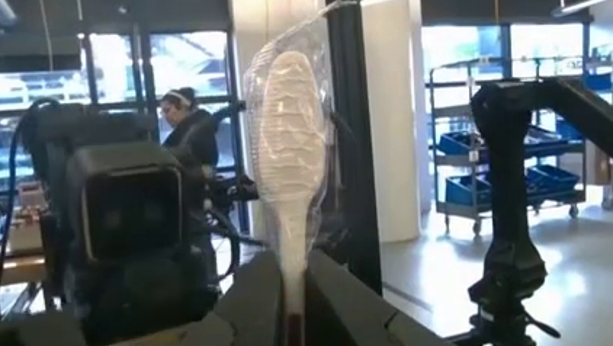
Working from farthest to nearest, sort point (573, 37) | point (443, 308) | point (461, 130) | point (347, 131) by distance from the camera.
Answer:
point (573, 37) > point (461, 130) > point (443, 308) > point (347, 131)

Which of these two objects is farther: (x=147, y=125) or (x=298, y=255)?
(x=147, y=125)

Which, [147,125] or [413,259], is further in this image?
[413,259]

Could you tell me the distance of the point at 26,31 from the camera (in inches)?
147.72

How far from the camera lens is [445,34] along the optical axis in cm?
492.7

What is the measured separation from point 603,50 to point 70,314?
20.152 feet

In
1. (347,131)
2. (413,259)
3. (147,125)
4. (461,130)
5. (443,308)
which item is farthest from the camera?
(461,130)

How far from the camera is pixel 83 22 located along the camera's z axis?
393.0 centimetres

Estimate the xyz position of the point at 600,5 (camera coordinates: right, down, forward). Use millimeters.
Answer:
(3041, -1745, 5339)

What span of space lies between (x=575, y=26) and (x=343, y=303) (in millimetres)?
6187

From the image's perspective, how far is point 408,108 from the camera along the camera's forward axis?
4.166 metres

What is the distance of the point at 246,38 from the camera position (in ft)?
13.988

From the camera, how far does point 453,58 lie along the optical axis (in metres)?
4.963

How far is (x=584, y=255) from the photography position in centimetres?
395.3

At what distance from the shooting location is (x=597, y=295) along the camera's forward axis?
310.1 centimetres

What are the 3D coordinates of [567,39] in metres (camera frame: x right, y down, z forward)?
(2.720, -1.394, 5.338)

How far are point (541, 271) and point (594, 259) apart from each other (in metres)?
3.623

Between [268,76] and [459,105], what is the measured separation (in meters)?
5.069

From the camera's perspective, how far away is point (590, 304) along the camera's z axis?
2.985m

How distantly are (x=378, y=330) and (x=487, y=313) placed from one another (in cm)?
76.3

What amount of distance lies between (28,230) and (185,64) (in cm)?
270.2

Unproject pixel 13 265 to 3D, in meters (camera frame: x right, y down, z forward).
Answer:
(-1.027, 0.323, 1.526)

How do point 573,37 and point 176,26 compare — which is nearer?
point 176,26
